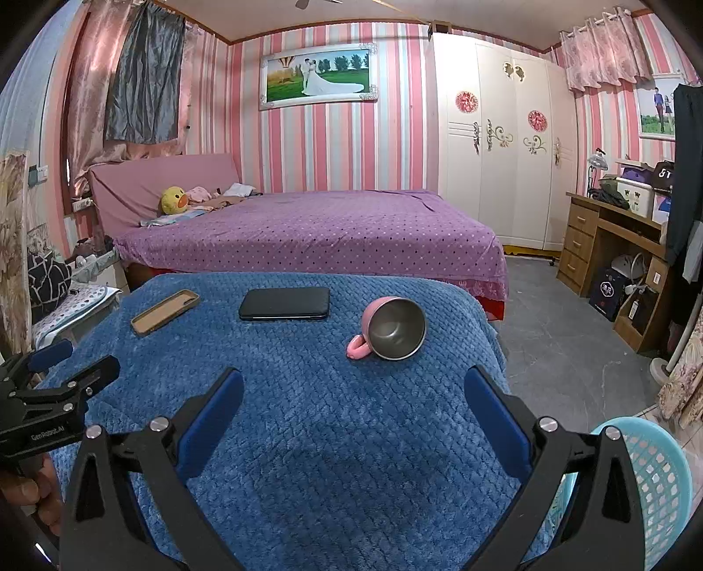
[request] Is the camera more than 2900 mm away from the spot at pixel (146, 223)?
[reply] No
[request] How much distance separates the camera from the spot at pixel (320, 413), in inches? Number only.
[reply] 10.3
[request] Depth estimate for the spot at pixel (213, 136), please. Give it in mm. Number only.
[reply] 2380
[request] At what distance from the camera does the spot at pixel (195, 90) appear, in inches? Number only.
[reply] 72.0
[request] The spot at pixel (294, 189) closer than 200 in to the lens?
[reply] Yes
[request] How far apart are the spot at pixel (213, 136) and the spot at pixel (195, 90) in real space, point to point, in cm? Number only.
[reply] 63.0
